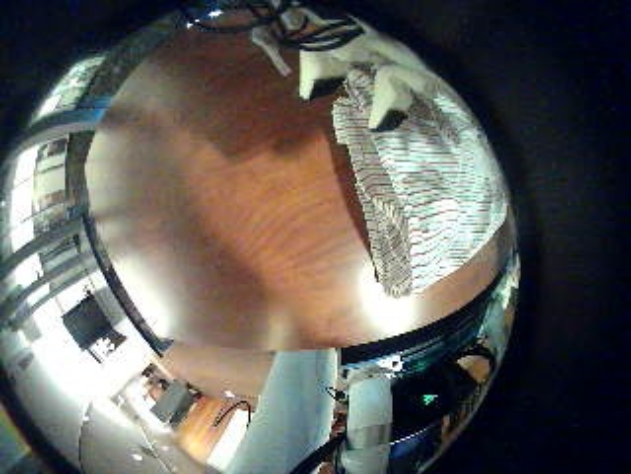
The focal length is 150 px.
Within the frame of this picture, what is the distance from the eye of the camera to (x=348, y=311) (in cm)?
12.8

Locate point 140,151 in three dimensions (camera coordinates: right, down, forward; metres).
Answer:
(-0.157, -0.152, 0.134)

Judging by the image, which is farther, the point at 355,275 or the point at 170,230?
the point at 170,230

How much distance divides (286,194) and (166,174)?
0.451 feet

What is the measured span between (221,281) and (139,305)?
332 mm

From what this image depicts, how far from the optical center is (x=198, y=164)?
12.0cm

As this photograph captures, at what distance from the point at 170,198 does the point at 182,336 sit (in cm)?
28.4

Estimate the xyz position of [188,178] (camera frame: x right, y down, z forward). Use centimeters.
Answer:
(-6.9, -8.6, 13.0)

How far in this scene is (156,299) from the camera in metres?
0.257

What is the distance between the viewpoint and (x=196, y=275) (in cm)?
18.1

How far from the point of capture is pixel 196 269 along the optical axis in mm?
177

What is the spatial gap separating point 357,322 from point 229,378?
9.518 feet

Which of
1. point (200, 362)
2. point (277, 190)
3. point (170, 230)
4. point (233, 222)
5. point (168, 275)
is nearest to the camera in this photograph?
point (277, 190)

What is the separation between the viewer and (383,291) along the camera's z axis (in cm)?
10.8

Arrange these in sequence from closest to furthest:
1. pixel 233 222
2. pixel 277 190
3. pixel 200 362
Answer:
pixel 277 190, pixel 233 222, pixel 200 362

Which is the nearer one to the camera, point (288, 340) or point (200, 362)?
point (288, 340)

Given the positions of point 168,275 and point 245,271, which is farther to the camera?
point 168,275

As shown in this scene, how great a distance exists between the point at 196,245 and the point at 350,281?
16.2 cm

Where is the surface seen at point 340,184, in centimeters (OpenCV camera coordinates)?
(6.1, -5.7, 9.1)

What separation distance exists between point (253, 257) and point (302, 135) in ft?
0.368

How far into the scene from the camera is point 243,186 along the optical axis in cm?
11.6

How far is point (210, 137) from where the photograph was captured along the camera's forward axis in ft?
0.345

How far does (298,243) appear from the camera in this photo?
12.1 cm
